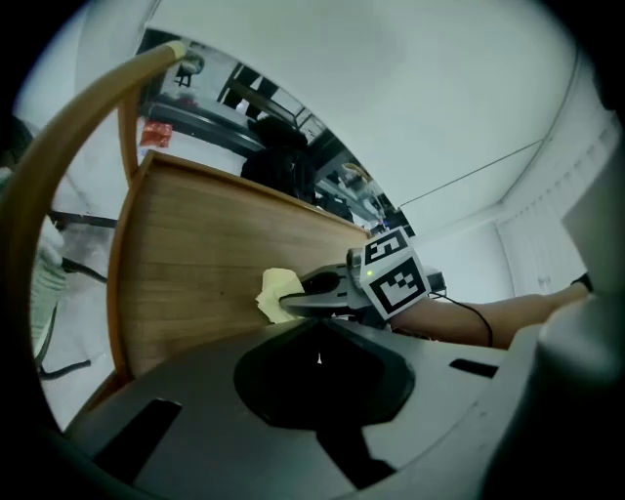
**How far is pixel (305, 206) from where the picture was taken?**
12.2 inches

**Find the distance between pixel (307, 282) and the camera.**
8.9 inches

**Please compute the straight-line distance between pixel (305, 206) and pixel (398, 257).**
9.0 inches

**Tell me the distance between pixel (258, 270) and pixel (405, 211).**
59.6 inches

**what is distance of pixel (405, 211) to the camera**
51.2 inches

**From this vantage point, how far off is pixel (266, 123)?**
25.2 inches

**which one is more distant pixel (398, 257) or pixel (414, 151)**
pixel (414, 151)

